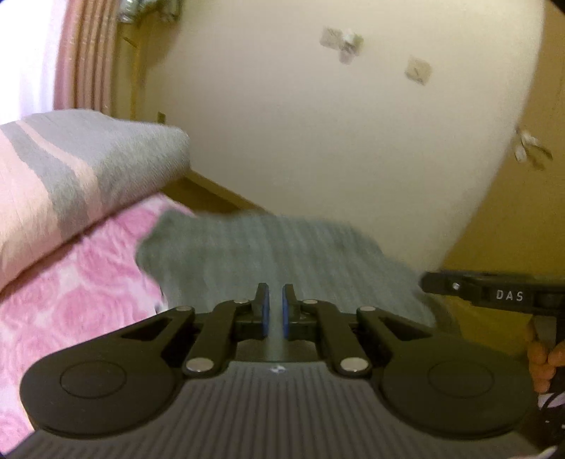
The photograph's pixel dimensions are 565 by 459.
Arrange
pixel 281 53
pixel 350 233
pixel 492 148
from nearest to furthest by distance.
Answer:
pixel 350 233 < pixel 492 148 < pixel 281 53

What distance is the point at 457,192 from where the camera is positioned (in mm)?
912

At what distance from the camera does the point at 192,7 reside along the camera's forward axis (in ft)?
3.40

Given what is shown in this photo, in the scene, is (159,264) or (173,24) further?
(173,24)

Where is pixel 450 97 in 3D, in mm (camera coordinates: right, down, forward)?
(668, -501, 778)

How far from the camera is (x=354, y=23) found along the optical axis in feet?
2.65

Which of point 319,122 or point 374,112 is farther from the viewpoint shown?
point 319,122

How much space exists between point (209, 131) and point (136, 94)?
1.855 ft

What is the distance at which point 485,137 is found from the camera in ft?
2.51

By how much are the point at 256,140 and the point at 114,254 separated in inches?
39.30

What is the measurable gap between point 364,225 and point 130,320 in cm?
106.1

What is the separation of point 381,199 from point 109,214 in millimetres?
1010

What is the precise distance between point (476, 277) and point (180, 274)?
0.716 ft

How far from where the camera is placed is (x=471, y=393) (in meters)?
0.04

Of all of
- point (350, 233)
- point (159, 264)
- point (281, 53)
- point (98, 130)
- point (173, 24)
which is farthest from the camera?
point (173, 24)

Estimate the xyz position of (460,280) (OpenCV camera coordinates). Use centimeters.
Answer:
(13.9, 4.1, 16.5)

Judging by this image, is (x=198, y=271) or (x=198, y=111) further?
(x=198, y=111)

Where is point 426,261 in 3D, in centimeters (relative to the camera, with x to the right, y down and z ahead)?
(68.6, 15.7, 108.9)

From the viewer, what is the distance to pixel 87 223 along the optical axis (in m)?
0.38

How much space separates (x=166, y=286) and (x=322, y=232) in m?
0.15

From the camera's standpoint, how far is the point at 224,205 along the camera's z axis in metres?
1.46

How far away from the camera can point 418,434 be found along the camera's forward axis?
0.03m

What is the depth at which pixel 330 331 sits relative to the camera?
0.08 metres
